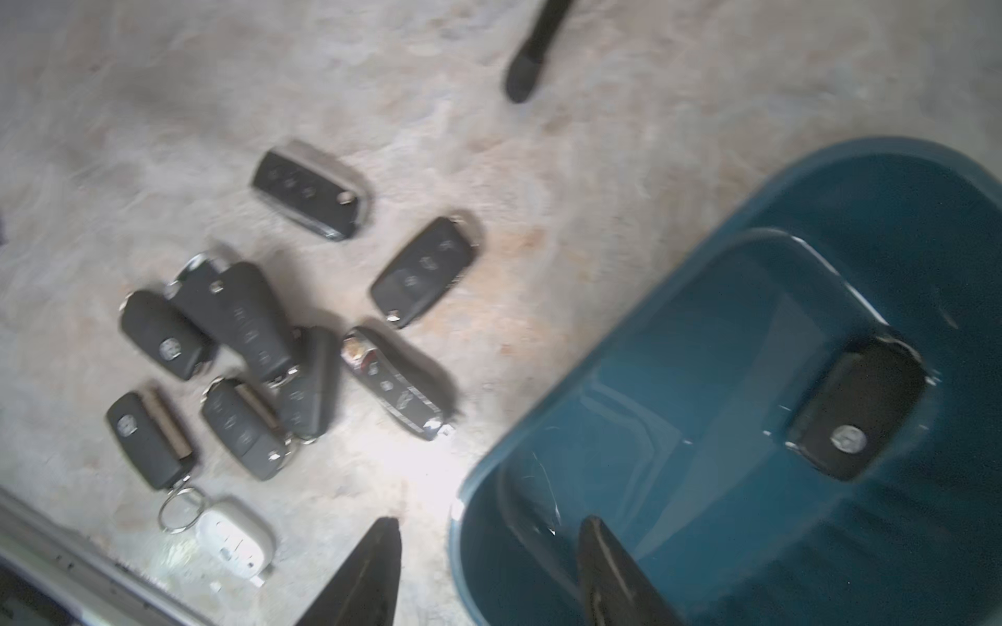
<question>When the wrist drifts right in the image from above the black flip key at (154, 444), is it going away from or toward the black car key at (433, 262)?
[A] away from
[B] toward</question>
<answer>[B]</answer>
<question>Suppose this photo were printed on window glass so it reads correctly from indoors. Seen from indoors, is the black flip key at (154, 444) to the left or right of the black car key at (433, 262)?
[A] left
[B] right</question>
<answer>[A]</answer>
